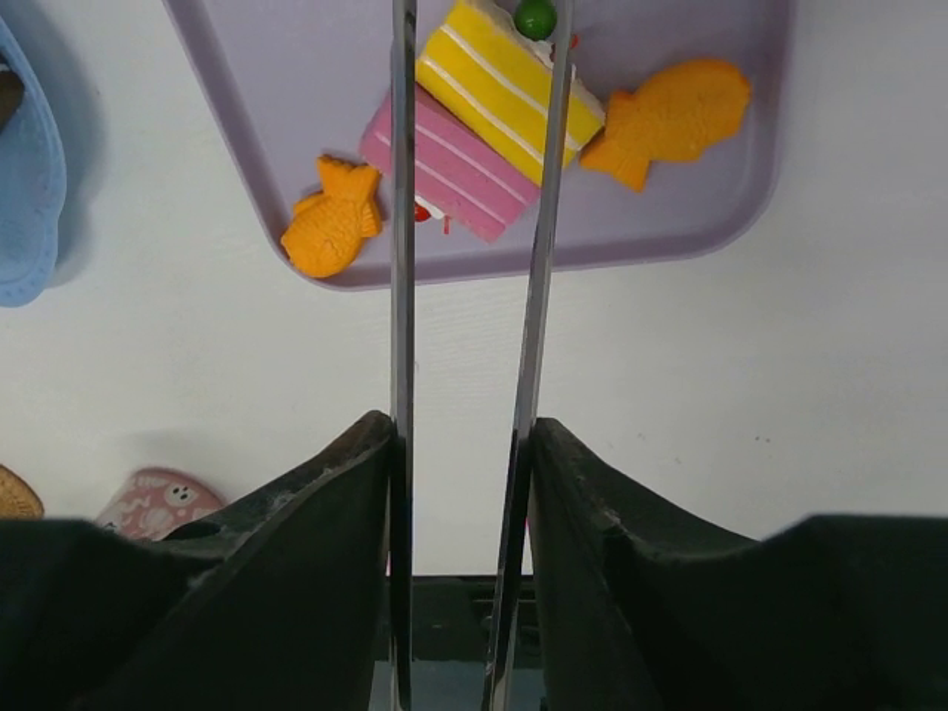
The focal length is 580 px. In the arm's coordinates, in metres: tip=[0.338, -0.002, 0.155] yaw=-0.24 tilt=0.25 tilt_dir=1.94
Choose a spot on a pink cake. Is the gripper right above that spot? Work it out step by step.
Pink cake: pixel (462, 177)
Where the gripper would land: (504, 231)
Gap right in the picture ≈ -0.016 m
Gap up in the picture ≈ 0.023 m
Picture right, in the arm's axes = (cos(yaw), sin(yaw)) = (cos(-0.24), sin(-0.24)) = (0.971, -0.238)
Picture up, in the arm's axes = (-sin(yaw), cos(yaw)) = (0.238, 0.971)
Move = gap right × picture right + gap up × picture up = -0.016 × (0.971, -0.238) + 0.023 × (0.238, 0.971) = (-0.010, 0.026) m
Target = tip + move = (0.338, -0.002) + (-0.010, 0.026) = (0.328, 0.024) m
Distance to move = √((-0.010)² + 0.026²) = 0.028 m
Lined up (within 0.02 m)? 0.028 ≥ 0.02, so no
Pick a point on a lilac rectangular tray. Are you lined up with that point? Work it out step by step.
Lilac rectangular tray: pixel (291, 70)
Where the gripper would land: (504, 231)
Gap right in the picture ≈ -0.091 m
Gap up in the picture ≈ 0.052 m
Picture right, in the arm's axes = (cos(yaw), sin(yaw)) = (cos(-0.24), sin(-0.24)) = (0.971, -0.238)
Picture up, in the arm's axes = (-sin(yaw), cos(yaw)) = (0.238, 0.971)
Move = gap right × picture right + gap up × picture up = -0.091 × (0.971, -0.238) + 0.052 × (0.238, 0.971) = (-0.076, 0.072) m
Target = tip + move = (0.338, -0.002) + (-0.076, 0.072) = (0.262, 0.070) m
Distance to move = √((-0.076)² + 0.072²) = 0.105 m
Lined up (within 0.02 m)? 0.105 ≥ 0.02, so no
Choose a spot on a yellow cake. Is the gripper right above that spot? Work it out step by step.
Yellow cake: pixel (492, 74)
Where the gripper would land: (504, 231)
Gap right in the picture ≈ -0.005 m
Gap up in the picture ≈ 0.059 m
Picture right, in the arm's axes = (cos(yaw), sin(yaw)) = (cos(-0.24), sin(-0.24)) = (0.971, -0.238)
Picture up, in the arm's axes = (-sin(yaw), cos(yaw)) = (0.238, 0.971)
Move = gap right × picture right + gap up × picture up = -0.005 × (0.971, -0.238) + 0.059 × (0.238, 0.971) = (0.009, 0.058) m
Target = tip + move = (0.338, -0.002) + (0.009, 0.058) = (0.347, 0.056) m
Distance to move = √(0.009² + 0.058²) = 0.059 m
Lined up (within 0.02 m)? 0.059 ≥ 0.02, so no
